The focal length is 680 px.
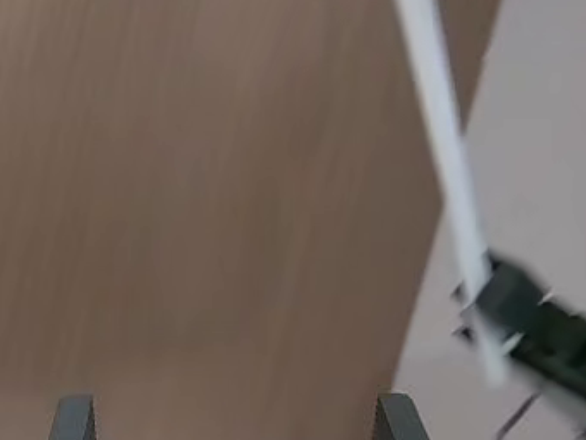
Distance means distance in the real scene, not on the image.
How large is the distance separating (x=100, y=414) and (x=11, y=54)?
0.284 metres

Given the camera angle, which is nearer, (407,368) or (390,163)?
(390,163)

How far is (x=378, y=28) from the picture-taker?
702 millimetres

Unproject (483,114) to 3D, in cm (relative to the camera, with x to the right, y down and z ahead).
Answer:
(22.9, -12.6, 87.3)

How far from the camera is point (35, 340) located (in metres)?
0.457

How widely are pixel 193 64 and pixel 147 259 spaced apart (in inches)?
6.04

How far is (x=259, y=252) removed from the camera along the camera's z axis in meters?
0.637

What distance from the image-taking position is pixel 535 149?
0.835m

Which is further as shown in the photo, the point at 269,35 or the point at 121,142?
the point at 269,35

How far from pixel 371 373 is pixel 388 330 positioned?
0.197 feet

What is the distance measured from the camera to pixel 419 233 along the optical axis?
896 millimetres

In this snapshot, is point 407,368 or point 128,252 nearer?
point 128,252

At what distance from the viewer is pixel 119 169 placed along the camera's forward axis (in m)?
0.486

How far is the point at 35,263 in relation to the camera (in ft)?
1.457

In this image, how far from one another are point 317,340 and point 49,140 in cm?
41.7

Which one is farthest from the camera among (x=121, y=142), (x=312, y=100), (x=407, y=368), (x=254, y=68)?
(x=407, y=368)

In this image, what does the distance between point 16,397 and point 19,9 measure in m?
0.259

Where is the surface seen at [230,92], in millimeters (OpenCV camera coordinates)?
(-52, -103, 558)

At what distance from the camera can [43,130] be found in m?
0.430

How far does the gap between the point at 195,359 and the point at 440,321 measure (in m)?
0.415

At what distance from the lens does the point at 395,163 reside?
79.9 cm

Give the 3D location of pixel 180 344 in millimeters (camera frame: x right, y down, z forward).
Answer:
(-98, 108, 578)

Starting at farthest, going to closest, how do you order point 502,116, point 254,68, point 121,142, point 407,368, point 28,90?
1. point 407,368
2. point 502,116
3. point 254,68
4. point 121,142
5. point 28,90
